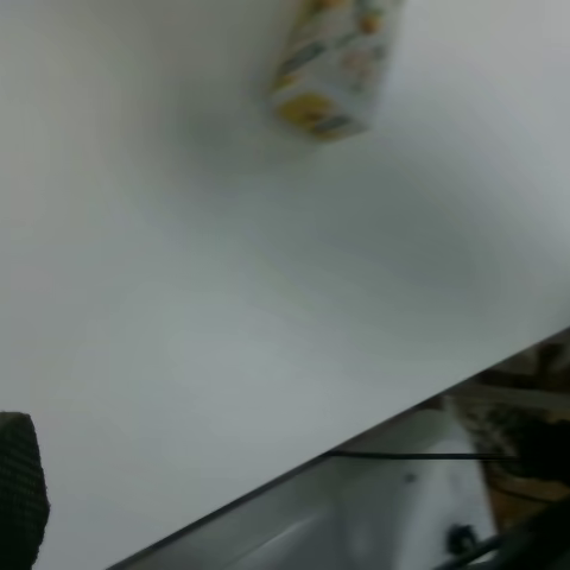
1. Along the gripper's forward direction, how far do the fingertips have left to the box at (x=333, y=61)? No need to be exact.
Approx. 26cm.
